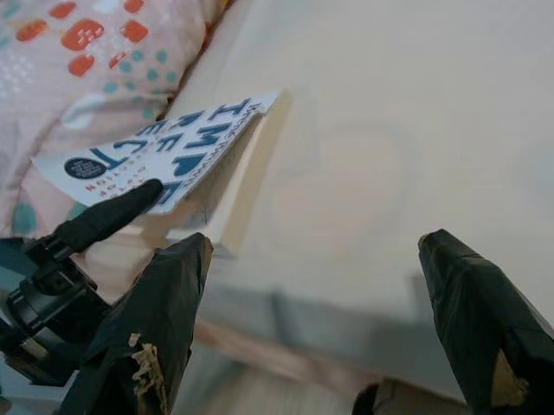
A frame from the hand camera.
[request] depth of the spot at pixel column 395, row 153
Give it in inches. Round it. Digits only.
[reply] 8
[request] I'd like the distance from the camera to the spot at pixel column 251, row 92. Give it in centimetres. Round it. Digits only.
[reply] 33
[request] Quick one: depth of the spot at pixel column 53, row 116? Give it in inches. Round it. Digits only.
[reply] 14
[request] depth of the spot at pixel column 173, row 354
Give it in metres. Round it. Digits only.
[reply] 0.07
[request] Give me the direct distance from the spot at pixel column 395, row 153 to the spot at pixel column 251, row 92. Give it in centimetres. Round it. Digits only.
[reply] 18
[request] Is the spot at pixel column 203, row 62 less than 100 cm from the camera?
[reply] yes
